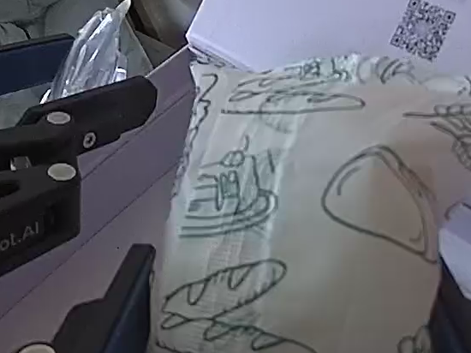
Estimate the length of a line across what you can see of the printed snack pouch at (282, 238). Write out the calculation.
Actual span ≈ 5.3 cm
Endpoints: (168, 217), (440, 269)
Span in pixels = √((440 − 168)² + (269 − 217)²) = 277 px
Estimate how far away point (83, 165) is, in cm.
23.3
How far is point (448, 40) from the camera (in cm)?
16.9
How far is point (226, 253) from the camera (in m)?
0.09
